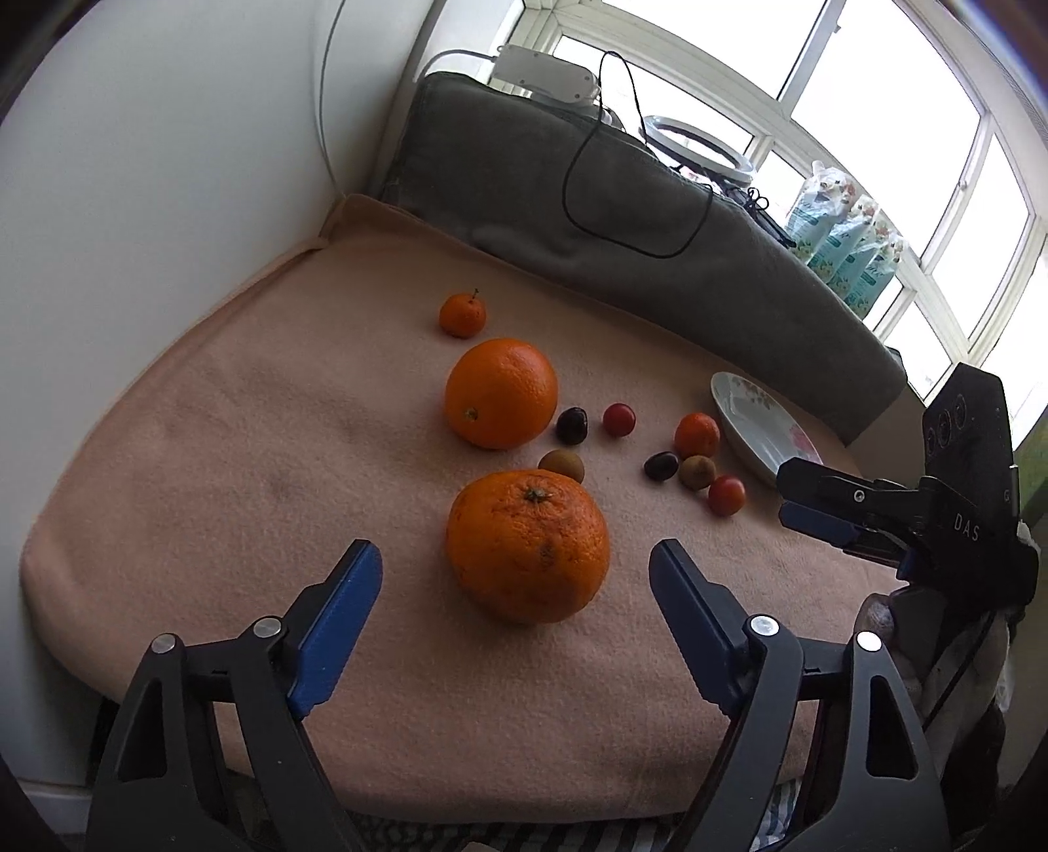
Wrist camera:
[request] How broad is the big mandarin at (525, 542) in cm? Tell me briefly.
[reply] Looks like 6.8 centimeters.
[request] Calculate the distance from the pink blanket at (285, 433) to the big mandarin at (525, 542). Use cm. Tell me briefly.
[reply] About 13.8 centimeters.
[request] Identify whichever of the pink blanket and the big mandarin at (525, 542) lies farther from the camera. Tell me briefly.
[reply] The pink blanket is deeper.
